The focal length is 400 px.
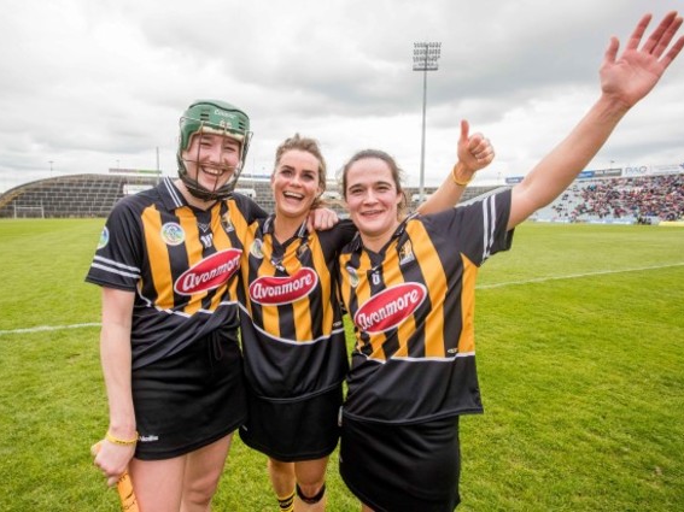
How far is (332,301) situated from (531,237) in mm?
25905

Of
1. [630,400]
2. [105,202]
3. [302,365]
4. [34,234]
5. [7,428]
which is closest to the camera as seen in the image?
[302,365]

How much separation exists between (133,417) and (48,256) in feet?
51.5

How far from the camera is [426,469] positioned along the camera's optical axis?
6.51ft

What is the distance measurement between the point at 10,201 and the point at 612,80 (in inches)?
3628

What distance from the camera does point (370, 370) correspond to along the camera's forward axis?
2.13m

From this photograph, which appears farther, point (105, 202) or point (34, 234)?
point (105, 202)

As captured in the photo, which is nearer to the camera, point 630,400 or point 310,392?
point 310,392

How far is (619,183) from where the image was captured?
73.5m

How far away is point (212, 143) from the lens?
2.10m

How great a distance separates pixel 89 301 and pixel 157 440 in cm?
736

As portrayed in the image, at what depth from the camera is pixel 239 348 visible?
235 cm

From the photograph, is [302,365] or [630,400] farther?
[630,400]

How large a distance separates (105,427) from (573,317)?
756 cm

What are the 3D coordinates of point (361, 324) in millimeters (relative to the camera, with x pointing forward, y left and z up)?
(2129, -101, -366)

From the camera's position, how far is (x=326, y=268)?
2.37m

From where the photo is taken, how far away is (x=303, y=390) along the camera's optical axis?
7.51 feet

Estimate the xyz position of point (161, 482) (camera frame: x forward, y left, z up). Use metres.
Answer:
(1.98, 0.92, -1.15)

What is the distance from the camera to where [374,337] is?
2100 millimetres

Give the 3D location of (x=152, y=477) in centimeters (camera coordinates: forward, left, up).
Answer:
(196, 95, -111)

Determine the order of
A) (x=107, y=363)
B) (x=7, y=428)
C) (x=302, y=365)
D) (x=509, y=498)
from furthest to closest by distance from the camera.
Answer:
(x=7, y=428), (x=509, y=498), (x=302, y=365), (x=107, y=363)

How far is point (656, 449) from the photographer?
357 centimetres

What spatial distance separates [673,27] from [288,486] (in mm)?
3236
